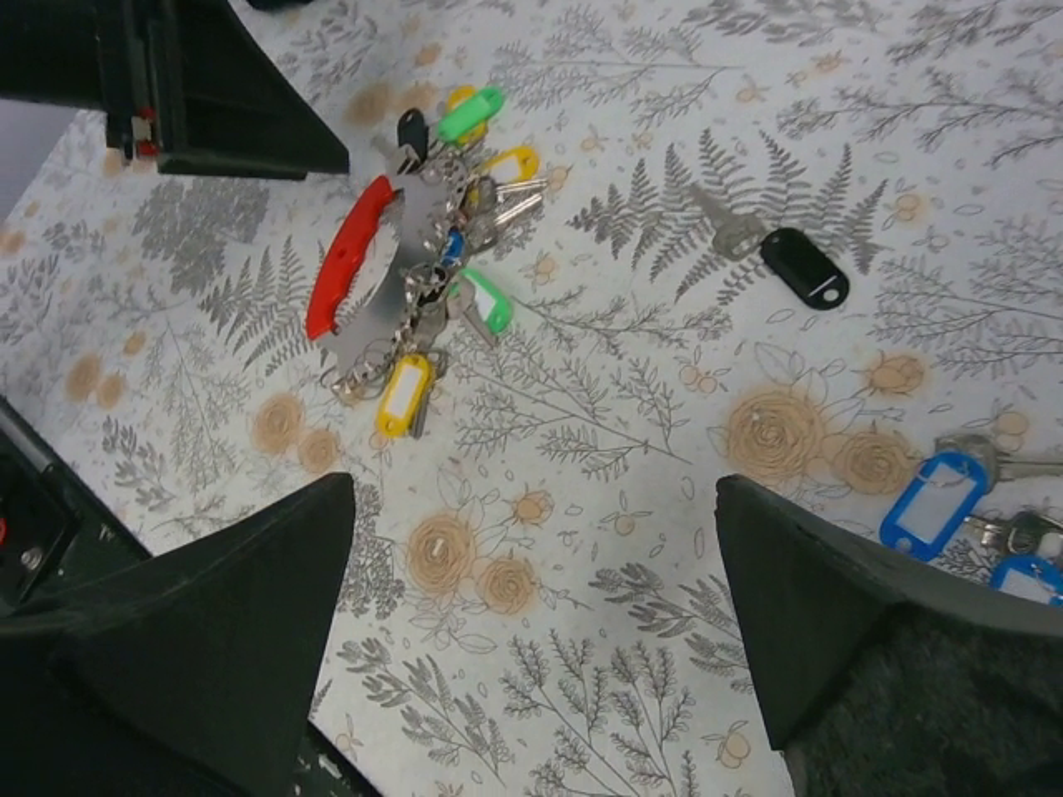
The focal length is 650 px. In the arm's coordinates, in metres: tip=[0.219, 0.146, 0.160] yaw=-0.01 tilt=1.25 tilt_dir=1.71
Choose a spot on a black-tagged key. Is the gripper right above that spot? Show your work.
Black-tagged key: pixel (791, 256)
Going straight down, the gripper lands at: (680, 558)
Gap right in the picture ≈ 0.062 m
Gap up in the picture ≈ 0.135 m
Picture right, in the arm's axes = (cos(yaw), sin(yaw)) = (cos(-0.01), sin(-0.01)) = (1.000, -0.010)
Picture up, in the arm's axes = (-sin(yaw), cos(yaw)) = (0.010, 1.000)
Move = gap right · picture right + gap up · picture up = 0.062 · (1.000, -0.010) + 0.135 · (0.010, 1.000) = (0.063, 0.134) m
Target = tip + move = (0.219, 0.146) + (0.063, 0.134) = (0.282, 0.280) m
Distance to move = √(0.063² + 0.134²) = 0.148 m
Lined up (within 0.02 m)? 0.148 ≥ 0.02, so no
